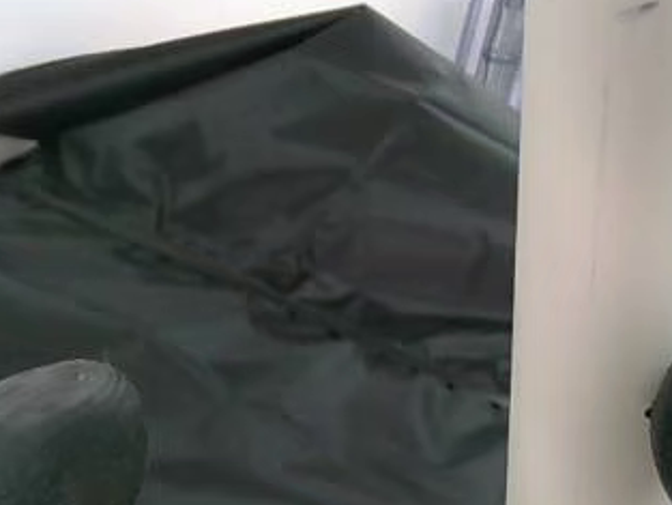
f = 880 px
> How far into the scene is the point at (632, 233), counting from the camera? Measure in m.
0.094m
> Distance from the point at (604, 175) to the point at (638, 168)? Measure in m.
0.004m
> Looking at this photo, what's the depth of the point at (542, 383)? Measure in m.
0.106m
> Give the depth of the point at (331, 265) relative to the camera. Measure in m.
0.646m
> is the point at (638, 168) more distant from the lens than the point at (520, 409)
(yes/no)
No
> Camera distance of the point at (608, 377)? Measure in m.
0.100m
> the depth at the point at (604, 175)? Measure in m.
0.094m
